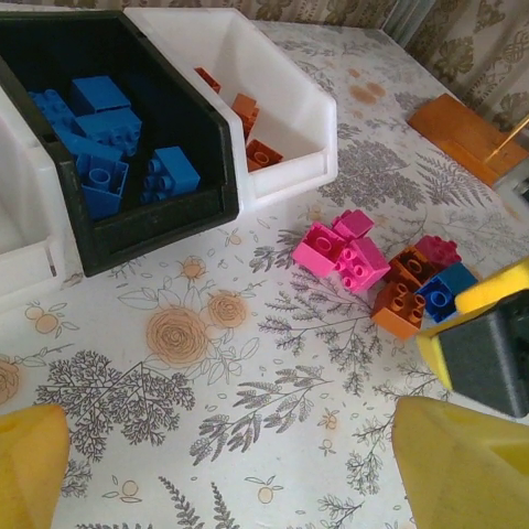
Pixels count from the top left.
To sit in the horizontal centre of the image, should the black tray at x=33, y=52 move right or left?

right

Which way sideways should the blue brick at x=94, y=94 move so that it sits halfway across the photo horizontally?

right

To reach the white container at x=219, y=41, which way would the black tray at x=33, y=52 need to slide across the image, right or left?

right

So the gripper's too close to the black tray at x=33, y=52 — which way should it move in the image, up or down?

down

